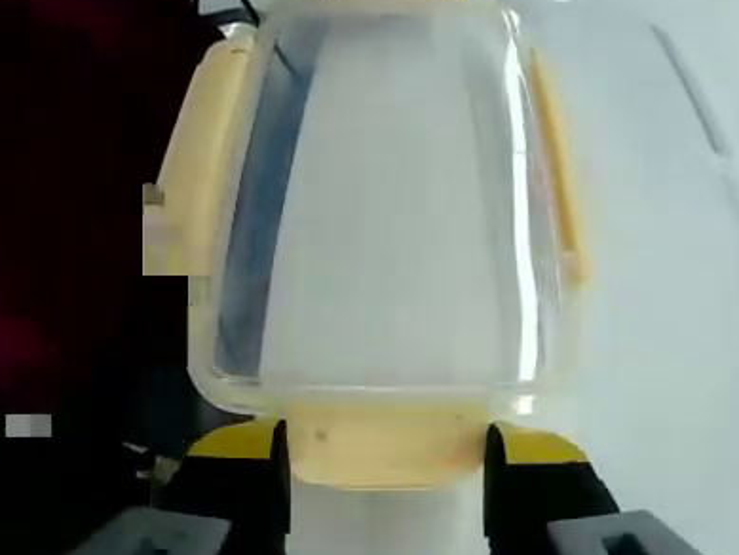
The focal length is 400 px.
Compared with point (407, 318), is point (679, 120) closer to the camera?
No
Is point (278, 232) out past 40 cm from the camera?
No
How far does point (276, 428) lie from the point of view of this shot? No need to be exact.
10 cm
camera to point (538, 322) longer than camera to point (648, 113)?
No
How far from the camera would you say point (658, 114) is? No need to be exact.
19 cm
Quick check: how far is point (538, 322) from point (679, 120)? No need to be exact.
18 cm
